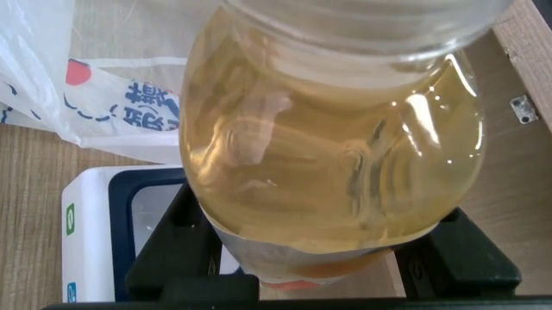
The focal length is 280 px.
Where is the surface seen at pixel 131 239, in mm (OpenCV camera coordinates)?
(-85, 50, 164)

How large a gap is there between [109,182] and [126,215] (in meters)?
0.02

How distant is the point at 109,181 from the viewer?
169 mm

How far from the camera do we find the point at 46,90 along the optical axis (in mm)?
143

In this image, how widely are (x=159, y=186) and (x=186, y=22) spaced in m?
0.20

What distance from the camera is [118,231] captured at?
16.3cm

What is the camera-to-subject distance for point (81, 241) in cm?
15.6

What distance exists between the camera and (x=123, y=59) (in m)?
0.25

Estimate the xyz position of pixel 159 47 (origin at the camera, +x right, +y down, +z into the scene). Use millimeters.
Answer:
(-118, -109, 284)

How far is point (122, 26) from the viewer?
10.18 inches

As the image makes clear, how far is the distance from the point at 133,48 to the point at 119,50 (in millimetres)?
14

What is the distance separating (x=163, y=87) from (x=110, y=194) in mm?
133

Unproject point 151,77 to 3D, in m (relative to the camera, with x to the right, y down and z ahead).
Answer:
(-0.117, -0.072, 0.264)

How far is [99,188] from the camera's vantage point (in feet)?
0.54

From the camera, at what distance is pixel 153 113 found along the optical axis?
0.25 meters

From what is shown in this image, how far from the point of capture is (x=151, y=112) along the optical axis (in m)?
0.25
